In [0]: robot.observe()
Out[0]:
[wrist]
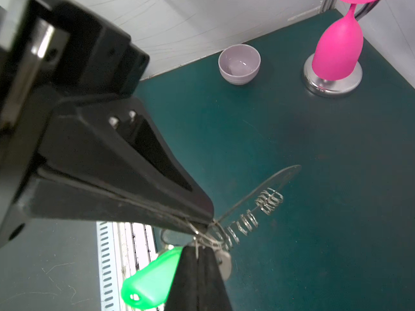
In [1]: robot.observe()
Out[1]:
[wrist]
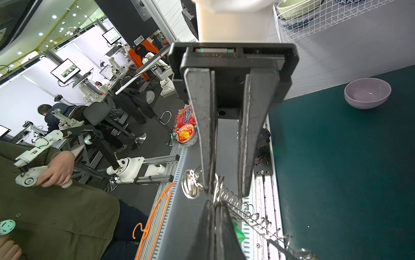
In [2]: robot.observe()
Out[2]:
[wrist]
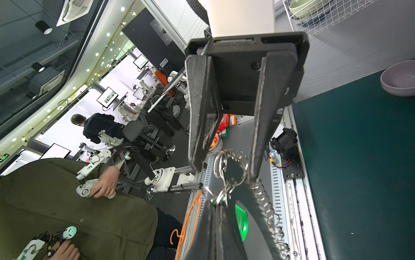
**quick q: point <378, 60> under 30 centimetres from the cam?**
No

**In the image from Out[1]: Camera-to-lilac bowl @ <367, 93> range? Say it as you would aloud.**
Fifty-seven centimetres

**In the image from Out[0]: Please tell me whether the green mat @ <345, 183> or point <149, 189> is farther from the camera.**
The green mat @ <345, 183>

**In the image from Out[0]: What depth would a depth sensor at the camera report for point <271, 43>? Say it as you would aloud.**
Seventy centimetres

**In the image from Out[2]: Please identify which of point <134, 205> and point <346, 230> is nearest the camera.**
Point <346, 230>

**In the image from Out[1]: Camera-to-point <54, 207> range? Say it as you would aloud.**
Sixty-seven centimetres

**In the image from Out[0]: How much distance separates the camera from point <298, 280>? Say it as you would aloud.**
Forty-five centimetres

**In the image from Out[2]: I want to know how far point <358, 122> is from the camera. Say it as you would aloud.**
Fifty-two centimetres

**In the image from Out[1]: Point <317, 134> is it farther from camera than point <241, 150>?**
Yes

